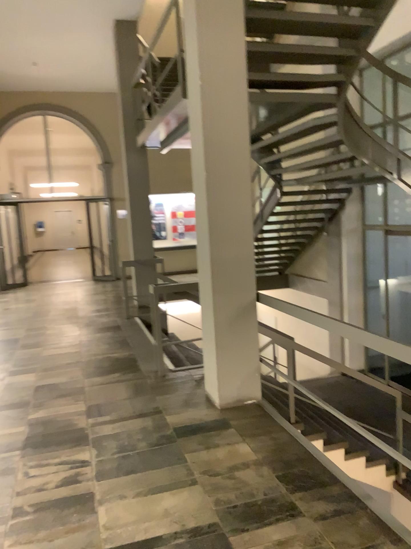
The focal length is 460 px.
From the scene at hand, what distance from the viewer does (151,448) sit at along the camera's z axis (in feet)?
10.1

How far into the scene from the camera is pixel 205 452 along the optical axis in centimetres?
299

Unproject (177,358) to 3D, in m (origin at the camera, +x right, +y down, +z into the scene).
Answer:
(-0.28, 0.92, 4.70)

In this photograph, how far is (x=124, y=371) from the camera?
15.3ft

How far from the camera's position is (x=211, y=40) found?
336 cm

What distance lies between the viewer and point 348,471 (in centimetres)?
255

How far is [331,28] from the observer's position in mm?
4211

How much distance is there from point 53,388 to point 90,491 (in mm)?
1845

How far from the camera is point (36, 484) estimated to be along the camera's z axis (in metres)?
2.73

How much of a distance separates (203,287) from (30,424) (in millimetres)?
1721

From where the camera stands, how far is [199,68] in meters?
3.37

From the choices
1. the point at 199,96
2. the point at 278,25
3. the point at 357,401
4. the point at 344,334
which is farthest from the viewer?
the point at 278,25

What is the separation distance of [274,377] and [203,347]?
611 mm

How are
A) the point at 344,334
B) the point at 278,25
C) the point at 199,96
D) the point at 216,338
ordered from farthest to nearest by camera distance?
the point at 278,25, the point at 216,338, the point at 199,96, the point at 344,334

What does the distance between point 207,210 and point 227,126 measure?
0.65 m

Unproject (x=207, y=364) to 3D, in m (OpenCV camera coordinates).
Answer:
(0.02, 0.78, 3.70)

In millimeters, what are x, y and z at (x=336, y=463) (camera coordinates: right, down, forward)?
(765, 1131, 2662)

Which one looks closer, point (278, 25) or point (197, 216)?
point (197, 216)

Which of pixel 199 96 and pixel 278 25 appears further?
pixel 278 25

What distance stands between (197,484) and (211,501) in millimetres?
190

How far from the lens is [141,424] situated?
344 cm

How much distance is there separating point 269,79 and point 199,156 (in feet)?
5.20

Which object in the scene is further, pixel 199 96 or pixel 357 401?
pixel 199 96
